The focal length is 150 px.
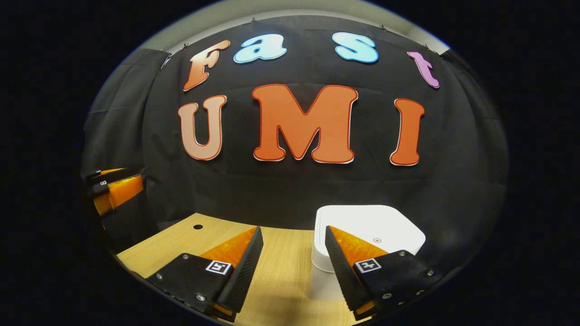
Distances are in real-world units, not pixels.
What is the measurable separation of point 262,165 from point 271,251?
0.371m

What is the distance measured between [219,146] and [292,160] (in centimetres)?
31.2

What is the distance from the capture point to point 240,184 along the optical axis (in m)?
0.584

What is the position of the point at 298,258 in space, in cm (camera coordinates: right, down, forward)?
(2.8, 35.8, 40.7)

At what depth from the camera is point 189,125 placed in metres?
0.522

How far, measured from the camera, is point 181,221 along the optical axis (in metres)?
0.550

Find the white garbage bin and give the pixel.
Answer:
(369, 226)

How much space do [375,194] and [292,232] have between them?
0.399 meters

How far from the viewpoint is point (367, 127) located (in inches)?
17.80

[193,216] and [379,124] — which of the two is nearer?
[379,124]

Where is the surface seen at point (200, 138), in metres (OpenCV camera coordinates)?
(-0.400, -0.145, 0.548)

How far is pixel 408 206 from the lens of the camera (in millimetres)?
486

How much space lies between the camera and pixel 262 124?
0.503 m

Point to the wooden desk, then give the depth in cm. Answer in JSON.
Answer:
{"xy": [281, 253], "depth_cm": 43.5}

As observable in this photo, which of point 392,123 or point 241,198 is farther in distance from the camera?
point 241,198

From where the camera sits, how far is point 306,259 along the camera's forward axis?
402mm

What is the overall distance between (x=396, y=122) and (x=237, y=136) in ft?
2.049

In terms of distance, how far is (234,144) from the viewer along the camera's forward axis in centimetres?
54.0
